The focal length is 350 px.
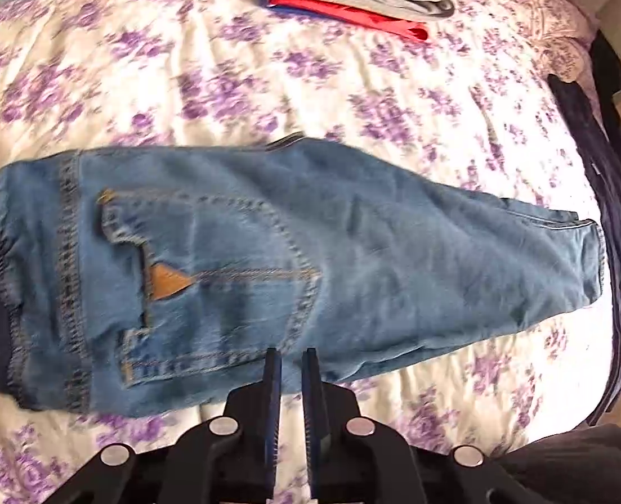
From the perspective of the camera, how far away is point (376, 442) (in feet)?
0.232

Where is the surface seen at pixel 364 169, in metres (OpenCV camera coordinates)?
(0.042, -0.064, 0.259)

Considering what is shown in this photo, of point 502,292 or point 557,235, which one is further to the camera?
point 557,235

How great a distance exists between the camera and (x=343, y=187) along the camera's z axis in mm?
247

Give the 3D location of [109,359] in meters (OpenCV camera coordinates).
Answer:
(-0.102, 0.054, 0.148)

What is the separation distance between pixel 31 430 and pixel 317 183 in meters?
0.257

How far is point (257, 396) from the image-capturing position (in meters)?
0.089

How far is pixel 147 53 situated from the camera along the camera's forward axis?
231mm

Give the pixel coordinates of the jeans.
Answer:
(270, 266)

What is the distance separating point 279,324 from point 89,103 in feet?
0.697

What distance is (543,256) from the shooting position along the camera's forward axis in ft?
1.044

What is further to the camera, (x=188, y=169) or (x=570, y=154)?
(x=570, y=154)

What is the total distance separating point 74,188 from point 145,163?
49 mm

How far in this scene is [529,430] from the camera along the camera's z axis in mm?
286

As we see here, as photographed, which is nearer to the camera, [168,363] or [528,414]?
[168,363]

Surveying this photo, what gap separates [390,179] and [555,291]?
24.3cm

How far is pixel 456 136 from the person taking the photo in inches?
13.49

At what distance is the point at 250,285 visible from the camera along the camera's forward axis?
0.199m
